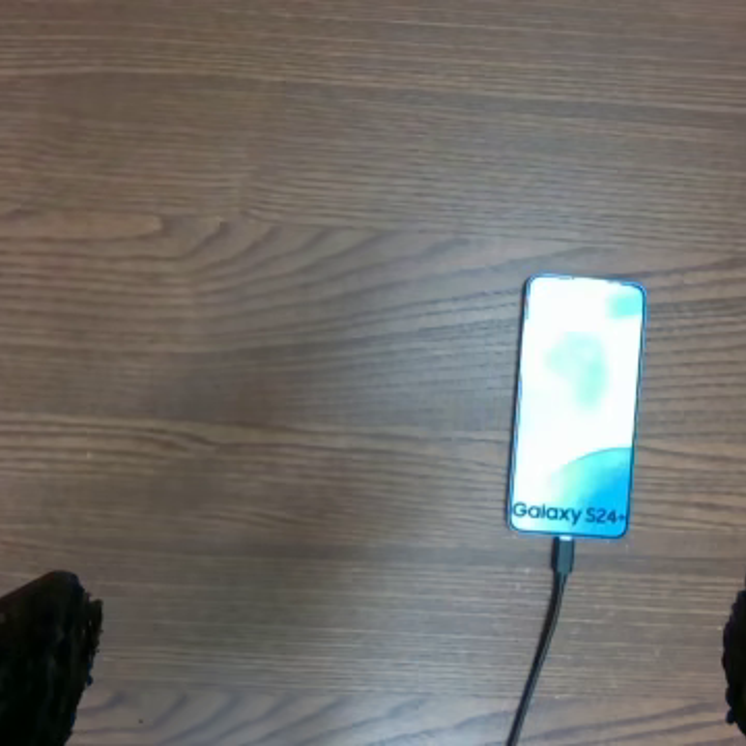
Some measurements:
Does the phone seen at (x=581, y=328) appear on the right-hand side relative to the gripper?
Yes
If we only count the gripper's forward direction, how far is the phone from the fingertips?
12.3 inches
